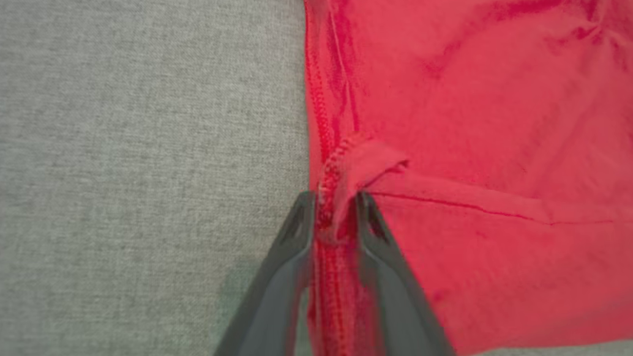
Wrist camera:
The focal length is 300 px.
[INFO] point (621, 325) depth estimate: 13.3 cm
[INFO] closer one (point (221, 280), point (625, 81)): point (221, 280)
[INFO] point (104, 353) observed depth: 9.6 cm
